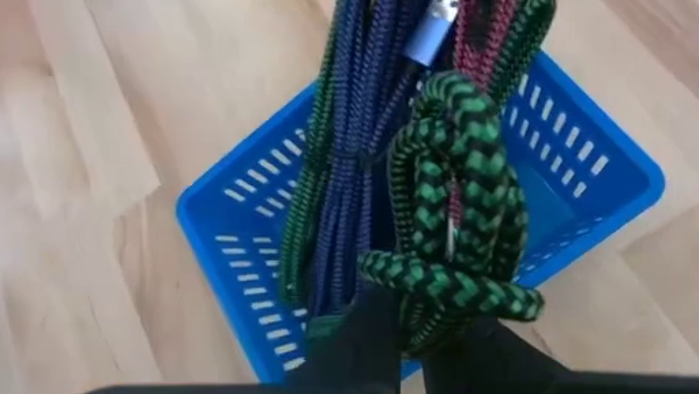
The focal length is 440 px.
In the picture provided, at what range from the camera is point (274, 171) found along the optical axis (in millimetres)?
206

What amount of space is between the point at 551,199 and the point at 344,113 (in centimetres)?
10.3

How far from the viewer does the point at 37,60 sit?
0.336 m

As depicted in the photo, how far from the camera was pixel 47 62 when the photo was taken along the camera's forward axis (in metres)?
0.332

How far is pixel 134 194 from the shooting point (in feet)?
0.912

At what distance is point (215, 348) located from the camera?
236 mm

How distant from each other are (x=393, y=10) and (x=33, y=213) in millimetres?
286

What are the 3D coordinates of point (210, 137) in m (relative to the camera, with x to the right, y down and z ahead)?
(-0.082, -0.035, 0.268)

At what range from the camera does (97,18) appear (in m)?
0.324

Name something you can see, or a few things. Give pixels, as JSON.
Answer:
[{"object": "coiled green-and-black braided cable", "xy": [455, 199]}]

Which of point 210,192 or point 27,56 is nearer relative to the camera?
point 210,192

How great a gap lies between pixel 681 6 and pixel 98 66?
13.51 inches

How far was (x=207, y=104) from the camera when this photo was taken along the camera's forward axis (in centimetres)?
27.4

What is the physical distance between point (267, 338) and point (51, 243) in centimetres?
20.3

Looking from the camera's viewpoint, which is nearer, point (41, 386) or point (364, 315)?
point (364, 315)

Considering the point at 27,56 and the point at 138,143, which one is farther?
the point at 27,56

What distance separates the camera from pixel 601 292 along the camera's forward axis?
0.597 feet

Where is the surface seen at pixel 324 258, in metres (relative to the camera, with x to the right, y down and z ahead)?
(-0.009, 0.023, 0.168)
